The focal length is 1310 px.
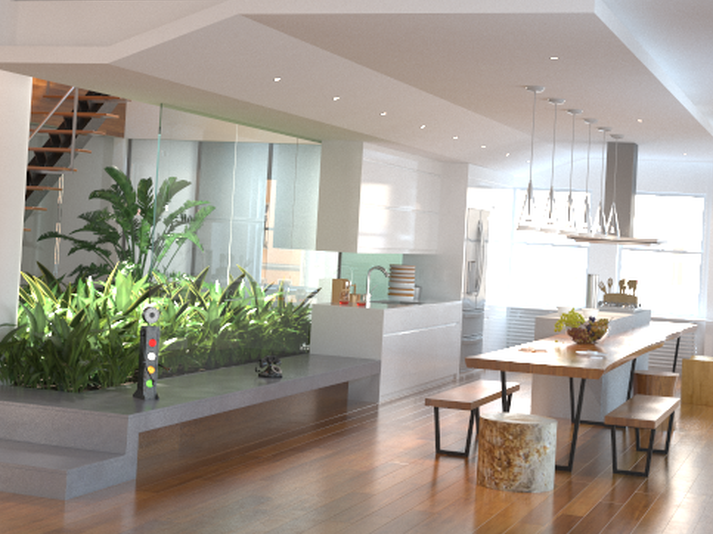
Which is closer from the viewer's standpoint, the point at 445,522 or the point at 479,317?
the point at 445,522

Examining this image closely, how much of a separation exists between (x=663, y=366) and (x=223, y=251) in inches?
290

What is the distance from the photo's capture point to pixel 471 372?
14407 millimetres

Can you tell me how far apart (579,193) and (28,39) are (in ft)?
32.9

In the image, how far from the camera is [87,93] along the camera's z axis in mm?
11602

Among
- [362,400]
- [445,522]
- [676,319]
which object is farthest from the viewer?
[676,319]

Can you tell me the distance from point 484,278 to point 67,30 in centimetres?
823

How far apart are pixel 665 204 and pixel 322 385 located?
705 cm

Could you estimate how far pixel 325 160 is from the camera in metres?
11.6

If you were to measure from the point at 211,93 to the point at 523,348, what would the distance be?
2859mm

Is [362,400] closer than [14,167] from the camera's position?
No

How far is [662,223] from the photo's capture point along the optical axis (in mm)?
15722

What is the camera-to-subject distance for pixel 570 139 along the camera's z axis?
516 inches

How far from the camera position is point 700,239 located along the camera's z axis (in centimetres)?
1557

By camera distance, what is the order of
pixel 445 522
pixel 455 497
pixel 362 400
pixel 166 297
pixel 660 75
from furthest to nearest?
1. pixel 362 400
2. pixel 166 297
3. pixel 660 75
4. pixel 455 497
5. pixel 445 522

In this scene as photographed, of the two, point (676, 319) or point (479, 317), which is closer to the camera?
point (479, 317)

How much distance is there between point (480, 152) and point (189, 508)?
715 centimetres

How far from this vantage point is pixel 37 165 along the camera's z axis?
10862mm

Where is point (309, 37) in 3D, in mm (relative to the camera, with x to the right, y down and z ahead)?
(-263, -1276, 7227)

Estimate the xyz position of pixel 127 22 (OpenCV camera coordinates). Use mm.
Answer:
(-1218, -1301, 6926)

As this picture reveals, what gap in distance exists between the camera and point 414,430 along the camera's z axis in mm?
9931

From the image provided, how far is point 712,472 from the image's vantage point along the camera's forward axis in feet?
28.7

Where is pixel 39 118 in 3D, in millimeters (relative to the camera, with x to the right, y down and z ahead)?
(-2804, -1312, 11545)
